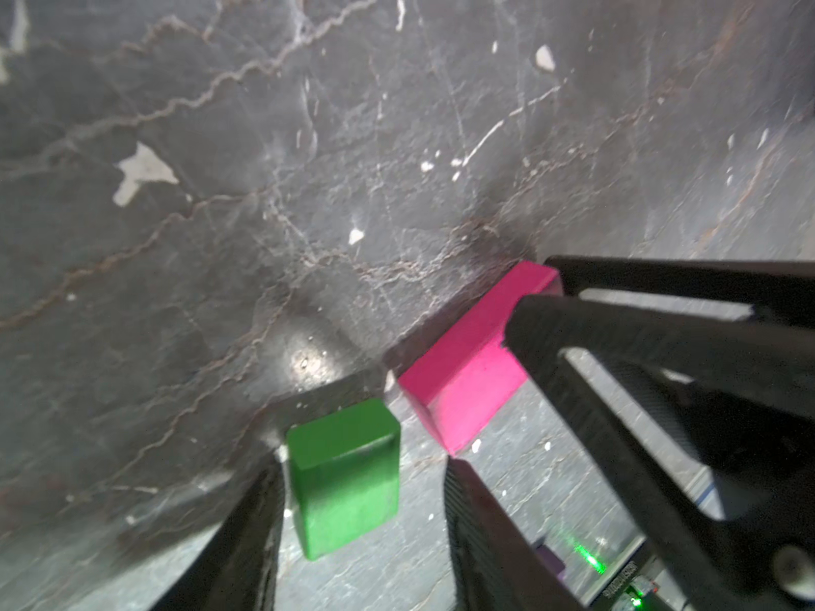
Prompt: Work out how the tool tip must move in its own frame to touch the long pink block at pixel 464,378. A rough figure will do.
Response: right by 3 centimetres, then up by 2 centimetres, then forward by 2 centimetres

